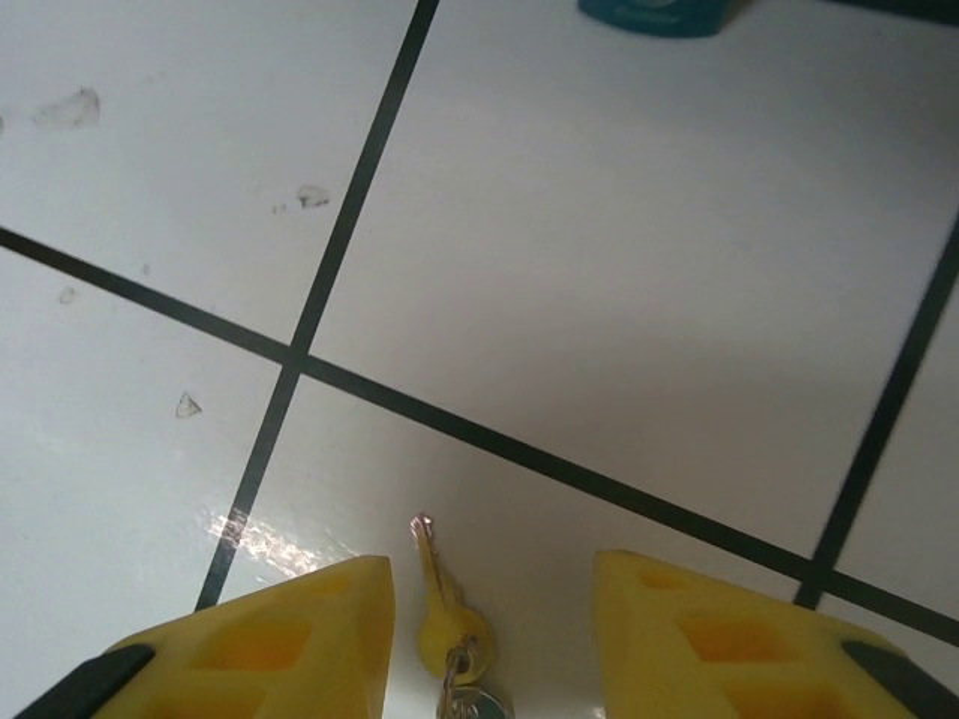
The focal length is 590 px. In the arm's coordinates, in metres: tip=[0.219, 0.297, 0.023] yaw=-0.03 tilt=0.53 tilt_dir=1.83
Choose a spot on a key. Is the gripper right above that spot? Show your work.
Key: at (436, 596)
Spot straight below the gripper: (503, 560)
Offset right in the picture ≈ -0.013 m
Offset up in the picture ≈ -0.007 m
Picture right, in the arm's axes = (cos(yaw), sin(yaw)) = (cos(-0.03), sin(-0.03)) = (1.000, -0.030)
Picture up, in the arm's axes = (-sin(yaw), cos(yaw)) = (0.030, 1.000)
Move = offset right * picture right + offset up * picture up = -0.013 * (1.000, -0.030) + (-0.007) * (0.030, 1.000) = (-0.013, -0.007) m
New position = tip + move = (0.219, 0.297) + (-0.013, -0.007) = (0.206, 0.290) m
Length of the move = sqrt((-0.013)^2 + (-0.007)^2) = 0.015 m
Lined up (within 0.02 m)? 0.015 < 0.02, so yes
